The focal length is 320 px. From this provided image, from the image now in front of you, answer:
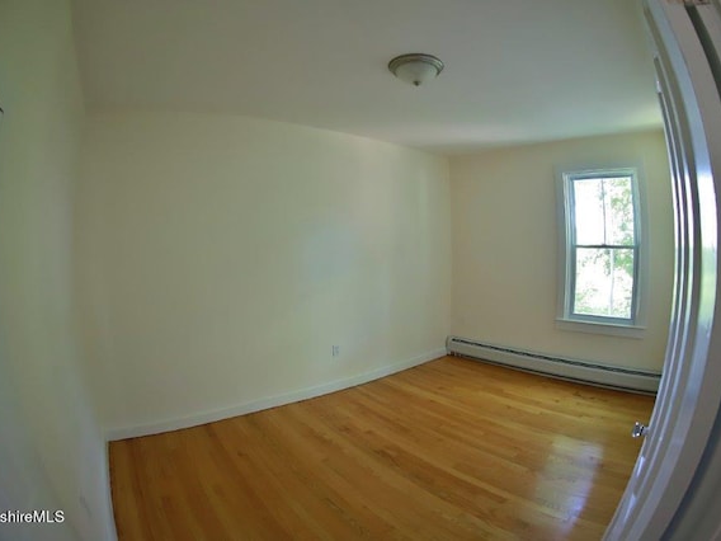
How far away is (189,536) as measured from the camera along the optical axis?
1597 mm

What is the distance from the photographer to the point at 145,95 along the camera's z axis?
2243mm

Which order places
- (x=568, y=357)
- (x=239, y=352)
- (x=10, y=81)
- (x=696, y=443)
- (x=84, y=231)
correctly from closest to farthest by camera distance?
1. (x=696, y=443)
2. (x=10, y=81)
3. (x=84, y=231)
4. (x=239, y=352)
5. (x=568, y=357)

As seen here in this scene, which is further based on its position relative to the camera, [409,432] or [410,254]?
[410,254]

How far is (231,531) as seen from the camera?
1618mm

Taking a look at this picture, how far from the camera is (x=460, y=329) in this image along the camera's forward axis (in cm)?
433

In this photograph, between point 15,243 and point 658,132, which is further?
point 658,132

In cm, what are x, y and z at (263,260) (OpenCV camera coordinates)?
(-87, -9, 292)

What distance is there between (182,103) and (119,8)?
1.02m

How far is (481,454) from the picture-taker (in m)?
2.19

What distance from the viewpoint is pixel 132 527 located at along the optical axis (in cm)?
165

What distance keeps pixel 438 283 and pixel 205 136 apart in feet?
10.2

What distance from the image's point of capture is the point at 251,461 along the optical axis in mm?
2179

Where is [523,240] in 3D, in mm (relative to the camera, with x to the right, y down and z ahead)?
(1968, -358, 3786)

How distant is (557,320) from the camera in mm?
3554

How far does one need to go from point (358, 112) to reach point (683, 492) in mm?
2742

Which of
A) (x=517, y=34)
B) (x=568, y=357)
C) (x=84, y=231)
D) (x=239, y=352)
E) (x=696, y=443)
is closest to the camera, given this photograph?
(x=696, y=443)

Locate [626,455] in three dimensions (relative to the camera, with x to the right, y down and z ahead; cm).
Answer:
(183, 127, 214)

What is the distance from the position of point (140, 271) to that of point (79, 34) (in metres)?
1.51

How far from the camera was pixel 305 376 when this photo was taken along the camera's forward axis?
10.3ft

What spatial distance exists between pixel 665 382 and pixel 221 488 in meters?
2.20

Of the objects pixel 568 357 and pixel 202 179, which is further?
pixel 568 357

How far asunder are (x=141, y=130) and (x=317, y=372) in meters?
2.53
